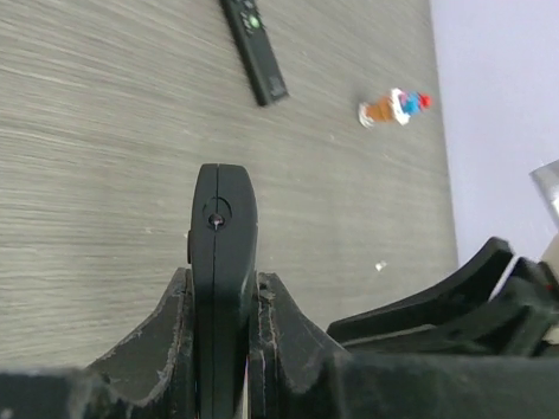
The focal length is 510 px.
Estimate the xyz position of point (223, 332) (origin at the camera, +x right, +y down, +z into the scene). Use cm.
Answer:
(-1.2, 2.7, 11.1)

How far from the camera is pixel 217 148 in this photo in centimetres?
40.7

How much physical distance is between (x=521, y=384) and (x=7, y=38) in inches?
12.33

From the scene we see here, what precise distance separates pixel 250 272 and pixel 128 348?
0.110 ft

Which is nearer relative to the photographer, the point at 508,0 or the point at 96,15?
the point at 96,15

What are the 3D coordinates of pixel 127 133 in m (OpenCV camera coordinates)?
(-0.102, -0.051, 0.336)

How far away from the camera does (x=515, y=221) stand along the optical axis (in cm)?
82.5

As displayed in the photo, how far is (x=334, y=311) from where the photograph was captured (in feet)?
1.70

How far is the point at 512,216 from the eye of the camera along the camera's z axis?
828 mm

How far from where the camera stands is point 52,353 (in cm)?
27.1

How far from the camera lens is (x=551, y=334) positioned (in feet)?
0.80

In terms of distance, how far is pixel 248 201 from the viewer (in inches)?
4.44

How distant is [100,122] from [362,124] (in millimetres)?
375

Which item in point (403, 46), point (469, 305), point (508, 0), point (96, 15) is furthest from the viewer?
point (508, 0)

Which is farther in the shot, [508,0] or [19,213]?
[508,0]

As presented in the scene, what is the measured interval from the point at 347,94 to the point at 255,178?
0.22 metres

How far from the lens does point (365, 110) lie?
0.62 meters

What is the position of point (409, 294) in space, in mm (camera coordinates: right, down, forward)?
(165, 109, 668)

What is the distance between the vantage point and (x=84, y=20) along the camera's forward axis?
320 millimetres

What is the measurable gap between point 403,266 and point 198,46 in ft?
1.31

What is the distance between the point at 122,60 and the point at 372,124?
0.38 meters

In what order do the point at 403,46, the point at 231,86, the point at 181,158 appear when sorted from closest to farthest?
the point at 181,158 < the point at 231,86 < the point at 403,46

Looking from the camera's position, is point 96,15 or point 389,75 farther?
point 389,75
